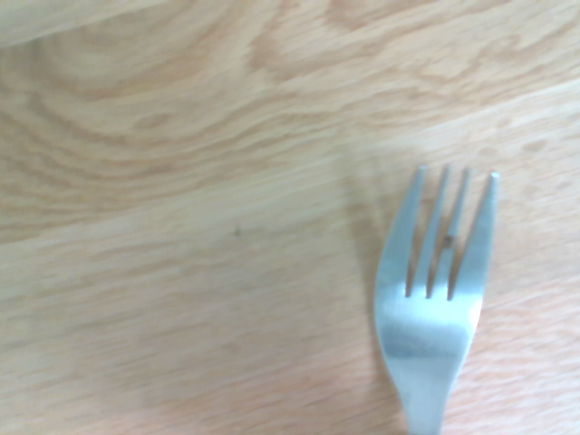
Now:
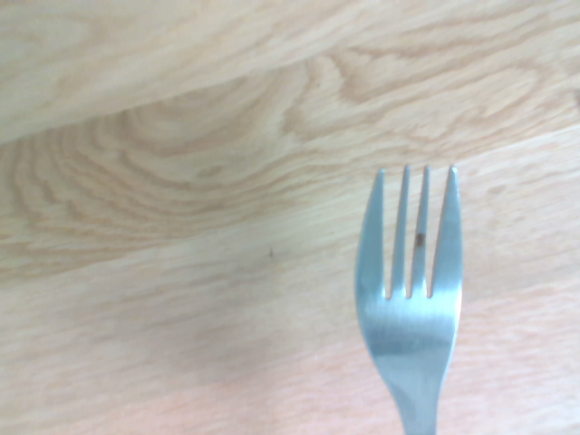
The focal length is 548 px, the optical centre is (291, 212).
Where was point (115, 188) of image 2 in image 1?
[25, 144]
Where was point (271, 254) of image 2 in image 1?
[237, 232]
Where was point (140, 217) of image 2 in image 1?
[60, 184]
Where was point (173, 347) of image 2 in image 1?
[107, 357]
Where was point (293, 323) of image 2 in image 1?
[267, 322]
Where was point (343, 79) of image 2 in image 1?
out of view
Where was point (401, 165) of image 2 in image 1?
[408, 113]
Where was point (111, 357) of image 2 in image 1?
[23, 371]
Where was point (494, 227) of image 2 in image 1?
[530, 195]
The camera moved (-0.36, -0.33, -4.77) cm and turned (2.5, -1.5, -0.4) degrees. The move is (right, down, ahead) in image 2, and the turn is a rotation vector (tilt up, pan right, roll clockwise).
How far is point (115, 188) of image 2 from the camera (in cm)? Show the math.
Same point in image 1: (25, 144)
Lens distortion: small
With the camera's turn undone = (25, 144) rotated by (-2.5, 1.5, 0.4) degrees = (44, 167)
Disparity in x = 44 - 115 = -71 px
Pixels from centre = 44 - 291 = -247 px
Depth = (focal length * move right - pixels from centre * move ahead) / disparity = (548 * (-0.36) - (-247) * (-4.77)) / (-71) = (-197.28 - 1178.19) / (-71) = -1375.47 / (-71) = 19.4 cm
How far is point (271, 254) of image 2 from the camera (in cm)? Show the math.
Same point in image 1: (237, 232)
Lens distortion: small
With the camera's turn undone = (237, 232) rotated by (-2.5, 1.5, 0.4) degrees = (251, 256)
Disparity in x = 251 - 271 = -20 px
Pixels from centre = 251 - 291 = -40 px
Depth = (focal length * move right - pixels from centre * move ahead) / disparity = (548 * (-0.36) - (-40) * (-4.77)) / (-20) = (-197.28 - 190.8) / (-20) = -388.08 / (-20) = 19.4 cm
